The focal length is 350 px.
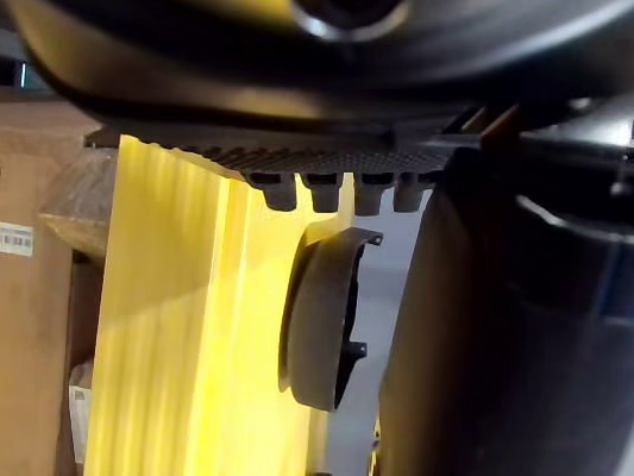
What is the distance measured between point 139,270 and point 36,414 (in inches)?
15.96

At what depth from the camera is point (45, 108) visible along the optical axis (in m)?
0.43

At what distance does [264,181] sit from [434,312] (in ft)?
0.23

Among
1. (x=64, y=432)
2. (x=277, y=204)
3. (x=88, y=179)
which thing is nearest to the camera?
(x=277, y=204)

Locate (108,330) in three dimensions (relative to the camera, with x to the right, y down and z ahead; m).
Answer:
(-0.081, 0.036, 0.147)

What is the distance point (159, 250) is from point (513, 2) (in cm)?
13.4

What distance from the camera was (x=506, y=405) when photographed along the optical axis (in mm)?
43

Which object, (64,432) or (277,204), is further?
(64,432)

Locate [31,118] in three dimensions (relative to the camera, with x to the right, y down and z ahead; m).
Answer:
(-0.303, -0.127, 0.407)

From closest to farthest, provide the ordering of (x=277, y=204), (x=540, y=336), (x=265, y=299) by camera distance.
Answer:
(x=540, y=336) → (x=277, y=204) → (x=265, y=299)

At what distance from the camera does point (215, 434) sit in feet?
0.55

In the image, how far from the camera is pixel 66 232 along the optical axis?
35.3cm

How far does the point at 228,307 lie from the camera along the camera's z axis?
0.16 m

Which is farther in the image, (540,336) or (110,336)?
(110,336)

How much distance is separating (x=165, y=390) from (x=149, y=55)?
13.5 cm

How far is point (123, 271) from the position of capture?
143 millimetres

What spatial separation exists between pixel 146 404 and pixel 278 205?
94 mm

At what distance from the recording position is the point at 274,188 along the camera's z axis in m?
0.12

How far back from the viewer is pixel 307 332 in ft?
0.83

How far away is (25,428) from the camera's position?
422mm

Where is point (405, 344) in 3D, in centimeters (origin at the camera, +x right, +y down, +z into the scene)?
(1.5, 1.9, 6.1)

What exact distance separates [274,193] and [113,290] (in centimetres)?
7.6

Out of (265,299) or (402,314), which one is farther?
(265,299)
